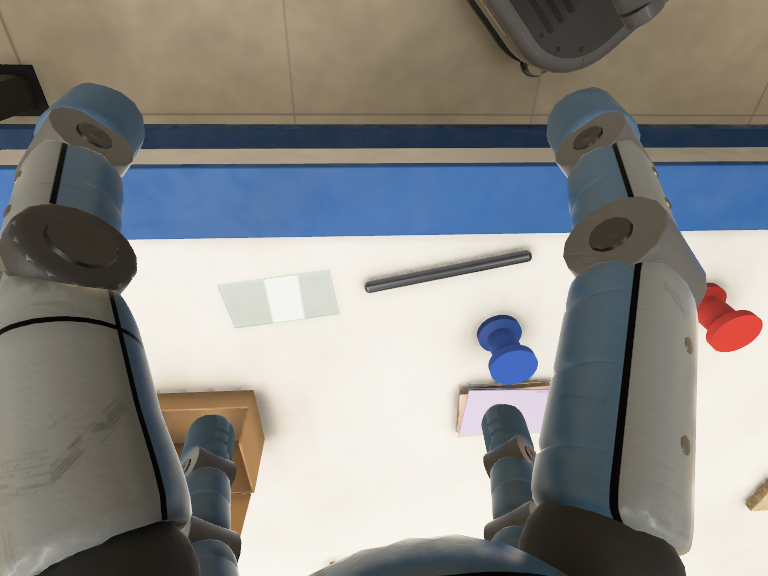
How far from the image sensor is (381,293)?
47.4cm

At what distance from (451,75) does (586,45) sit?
12.78 inches

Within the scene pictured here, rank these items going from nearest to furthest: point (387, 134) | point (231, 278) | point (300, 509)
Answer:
point (231, 278) < point (300, 509) < point (387, 134)

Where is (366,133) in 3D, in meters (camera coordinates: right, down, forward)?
(-0.036, -0.319, 0.884)

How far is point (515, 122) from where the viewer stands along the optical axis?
110.6cm

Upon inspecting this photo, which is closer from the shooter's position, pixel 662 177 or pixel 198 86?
pixel 662 177

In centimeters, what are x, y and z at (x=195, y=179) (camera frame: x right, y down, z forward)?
(-16.7, -9.6, 38.0)

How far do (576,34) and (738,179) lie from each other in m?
0.52

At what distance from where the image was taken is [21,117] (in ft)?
3.36

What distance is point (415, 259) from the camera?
17.79 inches

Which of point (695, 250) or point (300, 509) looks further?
point (300, 509)

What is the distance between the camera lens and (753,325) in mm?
454

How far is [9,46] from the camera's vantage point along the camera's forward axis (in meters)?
0.94

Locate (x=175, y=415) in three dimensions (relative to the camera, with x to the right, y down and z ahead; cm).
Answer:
(-27.2, 16.6, 55.9)

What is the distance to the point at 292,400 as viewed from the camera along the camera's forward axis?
1.842 ft

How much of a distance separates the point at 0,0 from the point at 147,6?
0.30 metres

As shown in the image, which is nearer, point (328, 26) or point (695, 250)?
point (695, 250)

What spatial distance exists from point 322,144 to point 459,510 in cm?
74.7

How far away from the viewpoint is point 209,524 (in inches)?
4.27

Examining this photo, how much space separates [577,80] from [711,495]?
0.94 m

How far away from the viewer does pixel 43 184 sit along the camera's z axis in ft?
0.20

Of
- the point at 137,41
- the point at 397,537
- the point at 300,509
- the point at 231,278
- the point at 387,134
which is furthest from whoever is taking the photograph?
the point at 137,41
